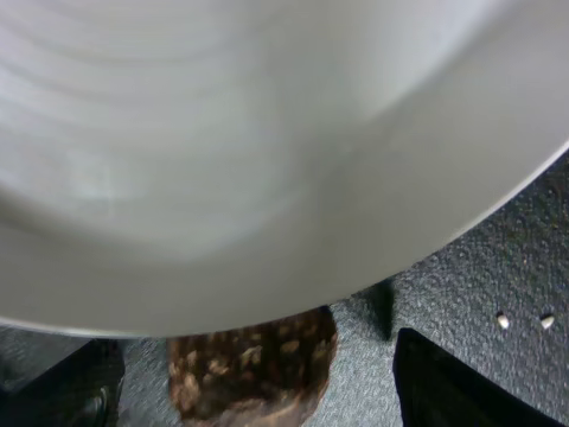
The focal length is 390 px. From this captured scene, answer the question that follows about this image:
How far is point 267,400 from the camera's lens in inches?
3.07

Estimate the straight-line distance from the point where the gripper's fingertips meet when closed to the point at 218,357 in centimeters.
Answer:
1.4

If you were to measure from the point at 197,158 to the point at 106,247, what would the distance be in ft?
0.093

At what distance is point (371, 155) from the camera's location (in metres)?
0.084

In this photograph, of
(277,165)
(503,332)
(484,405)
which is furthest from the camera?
(503,332)

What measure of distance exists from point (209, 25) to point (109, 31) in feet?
0.063

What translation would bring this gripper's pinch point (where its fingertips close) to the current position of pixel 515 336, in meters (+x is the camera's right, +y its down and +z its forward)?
(0.068, -0.001, 0.011)

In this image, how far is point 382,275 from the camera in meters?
0.076

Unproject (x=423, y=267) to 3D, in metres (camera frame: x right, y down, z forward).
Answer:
(0.034, 0.013, 0.097)

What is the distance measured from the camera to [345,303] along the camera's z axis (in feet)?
0.326

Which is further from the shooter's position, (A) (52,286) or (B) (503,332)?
(B) (503,332)

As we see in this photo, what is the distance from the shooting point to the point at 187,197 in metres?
0.083

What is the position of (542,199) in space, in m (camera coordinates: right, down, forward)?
(0.061, -0.003, 0.094)

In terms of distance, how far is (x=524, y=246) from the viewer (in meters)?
0.097

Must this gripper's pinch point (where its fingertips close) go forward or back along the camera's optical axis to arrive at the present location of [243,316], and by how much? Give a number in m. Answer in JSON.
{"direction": "back", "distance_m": 0.018}

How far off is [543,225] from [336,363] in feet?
0.204

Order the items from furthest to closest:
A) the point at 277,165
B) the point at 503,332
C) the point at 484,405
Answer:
1. the point at 503,332
2. the point at 277,165
3. the point at 484,405

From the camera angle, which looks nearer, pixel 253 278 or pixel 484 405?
pixel 484 405

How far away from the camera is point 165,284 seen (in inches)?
3.20

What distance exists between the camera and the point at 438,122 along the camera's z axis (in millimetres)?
82

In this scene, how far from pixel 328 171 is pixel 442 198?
0.077 ft

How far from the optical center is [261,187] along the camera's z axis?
83 mm

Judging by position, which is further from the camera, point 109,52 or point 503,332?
point 503,332

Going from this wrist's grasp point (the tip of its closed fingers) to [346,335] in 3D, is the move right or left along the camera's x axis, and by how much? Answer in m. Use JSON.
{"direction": "right", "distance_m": 0.023}

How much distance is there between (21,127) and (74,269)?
31mm

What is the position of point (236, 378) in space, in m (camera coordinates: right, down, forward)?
(-0.010, 0.035, 0.081)

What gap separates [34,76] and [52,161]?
0.056 feet
